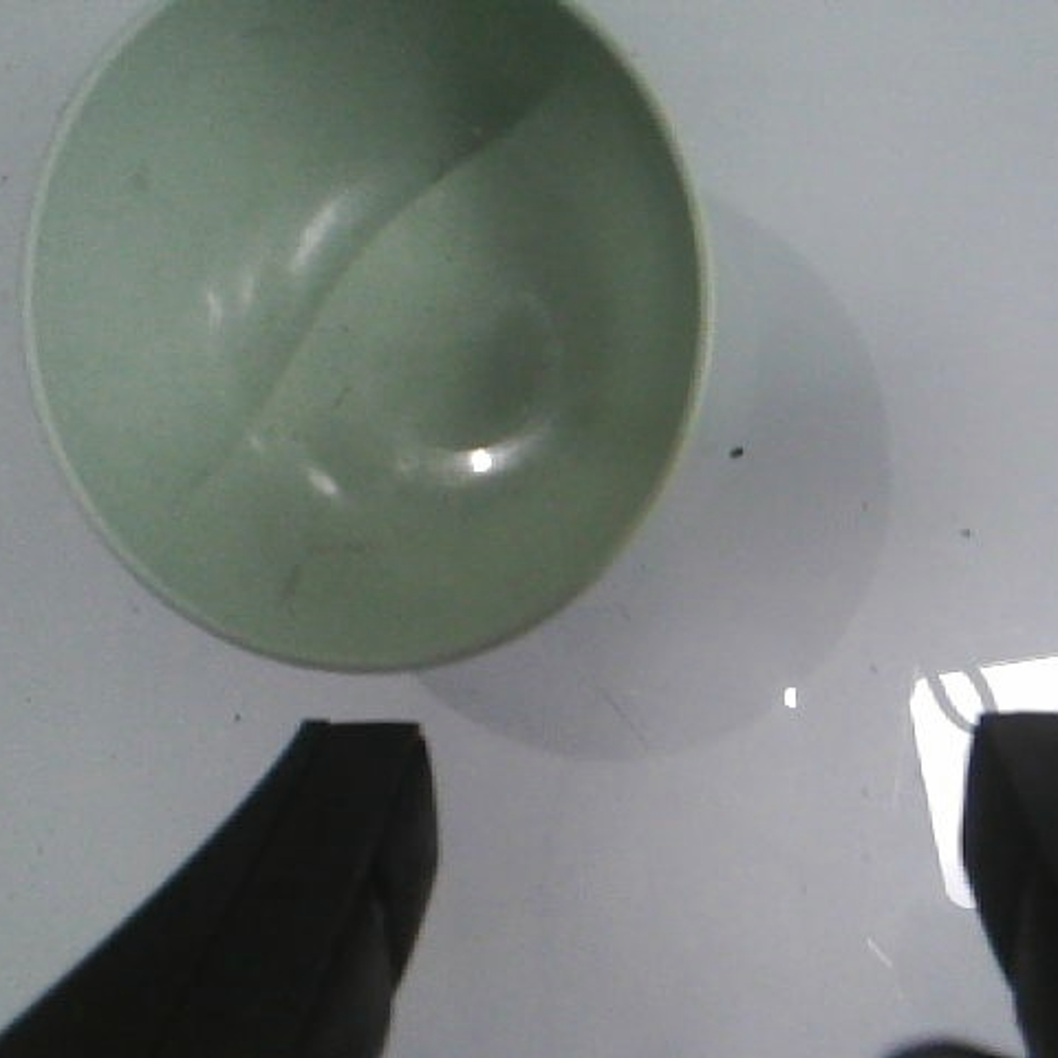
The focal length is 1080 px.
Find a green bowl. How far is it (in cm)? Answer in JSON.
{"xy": [366, 292], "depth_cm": 26.6}
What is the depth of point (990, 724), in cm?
10.8
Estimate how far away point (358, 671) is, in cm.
20.9
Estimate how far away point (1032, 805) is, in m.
0.095
